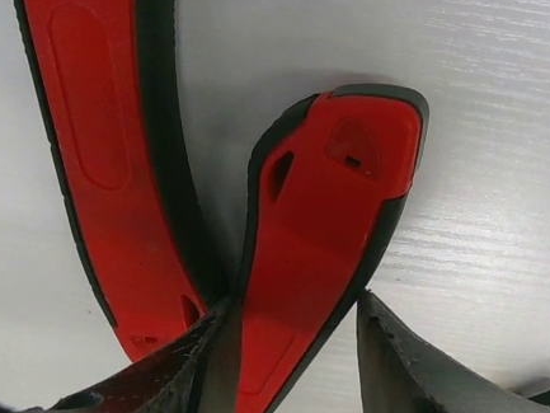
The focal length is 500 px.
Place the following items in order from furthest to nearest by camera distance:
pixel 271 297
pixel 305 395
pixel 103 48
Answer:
pixel 305 395, pixel 271 297, pixel 103 48

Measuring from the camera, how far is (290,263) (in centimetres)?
12.5

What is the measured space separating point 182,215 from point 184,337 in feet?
0.120

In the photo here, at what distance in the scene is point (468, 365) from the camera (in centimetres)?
16.9

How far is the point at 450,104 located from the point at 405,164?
0.087 ft

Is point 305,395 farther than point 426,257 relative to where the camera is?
Yes

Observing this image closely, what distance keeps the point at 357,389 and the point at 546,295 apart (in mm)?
79

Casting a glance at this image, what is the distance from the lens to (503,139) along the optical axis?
12.3cm

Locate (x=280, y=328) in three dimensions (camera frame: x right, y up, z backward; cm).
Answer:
(0.1, -3.4, -13.6)

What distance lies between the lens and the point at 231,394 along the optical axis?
127 mm

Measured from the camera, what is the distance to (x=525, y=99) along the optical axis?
0.116 metres

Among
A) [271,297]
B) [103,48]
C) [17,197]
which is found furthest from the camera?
[17,197]

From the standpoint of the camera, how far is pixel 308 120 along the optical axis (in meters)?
0.109

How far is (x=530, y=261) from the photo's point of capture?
5.53 inches

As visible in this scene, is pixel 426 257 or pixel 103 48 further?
pixel 426 257

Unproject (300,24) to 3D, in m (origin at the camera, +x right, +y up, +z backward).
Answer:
(0.006, 0.042, -0.118)

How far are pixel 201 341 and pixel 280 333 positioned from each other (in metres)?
0.039

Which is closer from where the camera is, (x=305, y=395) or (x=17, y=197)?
(x=17, y=197)

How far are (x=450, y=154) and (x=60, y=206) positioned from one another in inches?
4.69

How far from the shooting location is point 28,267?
18.0 centimetres

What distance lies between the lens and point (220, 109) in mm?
133

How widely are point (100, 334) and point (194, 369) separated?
0.120 m

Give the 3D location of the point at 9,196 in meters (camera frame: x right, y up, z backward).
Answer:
(-0.084, 0.003, -0.163)
